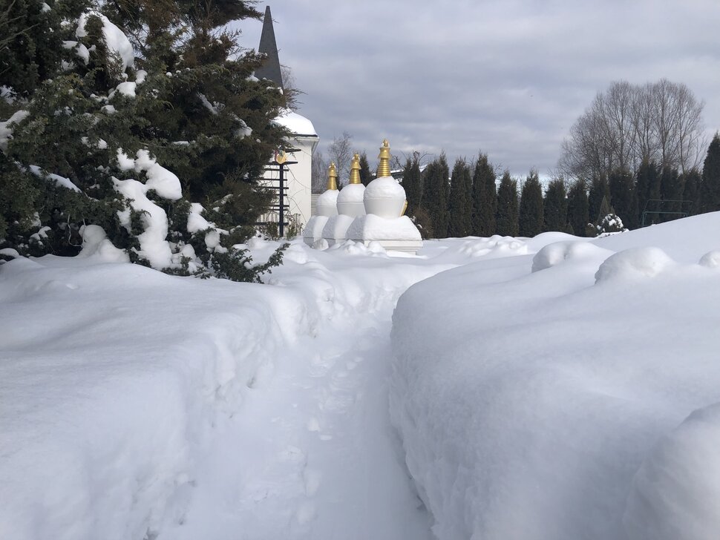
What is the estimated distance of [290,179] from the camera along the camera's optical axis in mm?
18094

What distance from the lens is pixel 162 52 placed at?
4859mm

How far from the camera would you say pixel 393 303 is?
24.6 ft

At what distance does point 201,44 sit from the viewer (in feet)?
20.3

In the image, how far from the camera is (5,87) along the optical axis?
4262mm

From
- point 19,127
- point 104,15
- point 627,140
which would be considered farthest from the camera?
point 627,140

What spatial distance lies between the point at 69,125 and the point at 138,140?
40.9 inches

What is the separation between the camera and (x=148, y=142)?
5.12 m

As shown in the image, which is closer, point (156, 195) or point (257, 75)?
point (156, 195)

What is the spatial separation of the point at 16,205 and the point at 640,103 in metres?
33.3

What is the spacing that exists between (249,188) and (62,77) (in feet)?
11.0

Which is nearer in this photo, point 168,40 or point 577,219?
point 168,40

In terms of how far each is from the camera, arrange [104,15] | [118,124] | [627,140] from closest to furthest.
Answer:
[118,124] → [104,15] → [627,140]

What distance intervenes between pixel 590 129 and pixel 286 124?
20.9m

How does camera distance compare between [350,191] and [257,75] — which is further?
[257,75]

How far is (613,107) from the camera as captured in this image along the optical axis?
30859 mm

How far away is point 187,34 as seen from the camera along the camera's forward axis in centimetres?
673

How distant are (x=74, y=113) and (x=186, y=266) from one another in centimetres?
170

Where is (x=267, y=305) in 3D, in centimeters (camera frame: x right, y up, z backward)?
(-77, -30, -455)

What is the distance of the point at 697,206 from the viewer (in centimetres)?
2127

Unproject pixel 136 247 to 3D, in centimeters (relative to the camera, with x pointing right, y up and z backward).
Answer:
(-201, 20, -486)

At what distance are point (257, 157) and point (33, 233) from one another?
110 inches

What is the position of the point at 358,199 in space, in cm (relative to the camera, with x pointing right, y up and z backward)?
(-3, 179, -1368)
